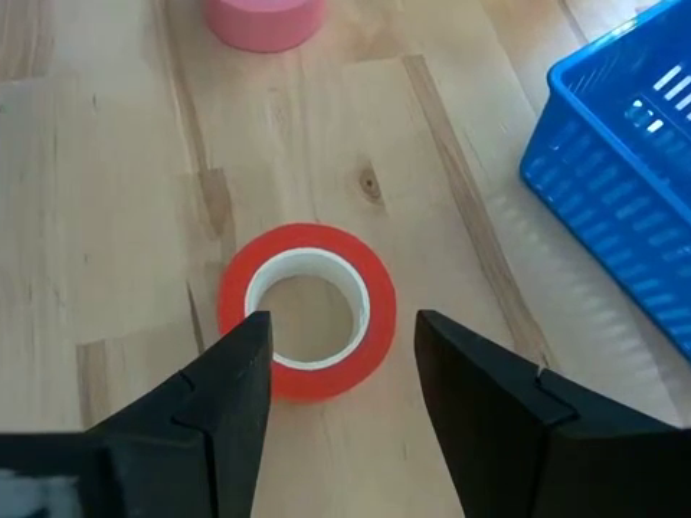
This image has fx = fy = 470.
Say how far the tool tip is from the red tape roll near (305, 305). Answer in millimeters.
roughly 76mm
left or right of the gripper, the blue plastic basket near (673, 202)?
My answer: right.
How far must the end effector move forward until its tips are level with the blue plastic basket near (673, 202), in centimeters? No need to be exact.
5cm or so.
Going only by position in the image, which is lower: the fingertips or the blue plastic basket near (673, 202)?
The fingertips are lower in the image.
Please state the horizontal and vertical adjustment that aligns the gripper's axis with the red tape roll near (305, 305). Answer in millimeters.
You'd move 12mm to the left and 27mm down.
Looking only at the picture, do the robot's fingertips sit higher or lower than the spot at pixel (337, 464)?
The robot's fingertips are higher in the picture.
